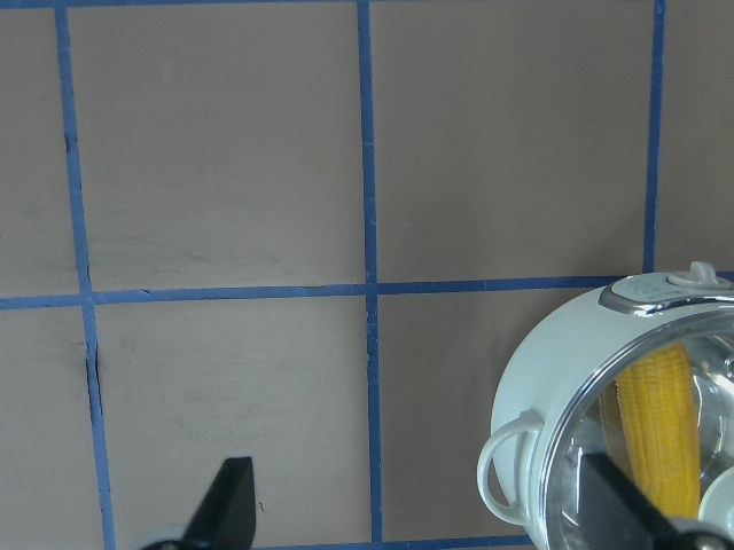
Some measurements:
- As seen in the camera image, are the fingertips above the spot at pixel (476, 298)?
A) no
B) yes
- A
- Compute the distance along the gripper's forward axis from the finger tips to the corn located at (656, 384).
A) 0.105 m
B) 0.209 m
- B
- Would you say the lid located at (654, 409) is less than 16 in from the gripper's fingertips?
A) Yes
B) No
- A
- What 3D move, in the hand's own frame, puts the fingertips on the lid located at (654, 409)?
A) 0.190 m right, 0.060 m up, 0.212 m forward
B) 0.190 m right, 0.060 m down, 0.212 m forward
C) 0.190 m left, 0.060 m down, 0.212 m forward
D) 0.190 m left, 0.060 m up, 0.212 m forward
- B
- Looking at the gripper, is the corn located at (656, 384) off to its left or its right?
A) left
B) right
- B
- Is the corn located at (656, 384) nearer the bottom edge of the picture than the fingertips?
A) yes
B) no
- B
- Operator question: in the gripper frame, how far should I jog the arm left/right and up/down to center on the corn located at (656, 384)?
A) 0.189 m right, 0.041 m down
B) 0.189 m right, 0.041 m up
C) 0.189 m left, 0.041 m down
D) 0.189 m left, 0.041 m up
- A
